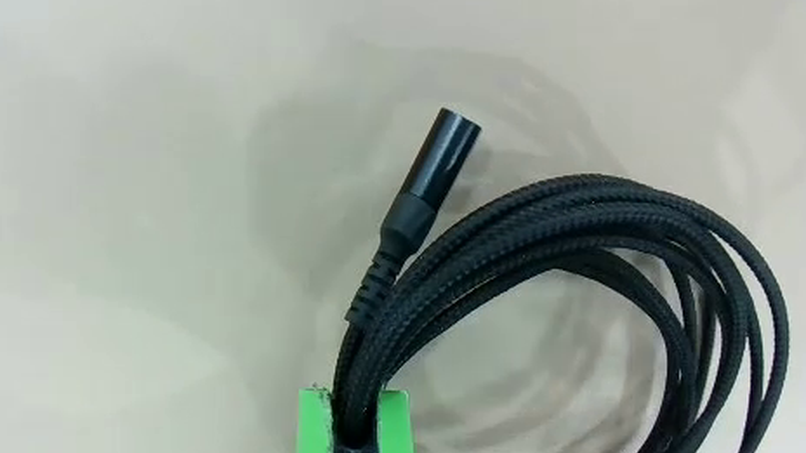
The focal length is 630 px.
Need to know how long the black plug @ (452,137) is before moving on.
a: 0.7 centimeters
b: 1.3 centimeters
c: 2.6 centimeters
d: 5.1 centimeters
d
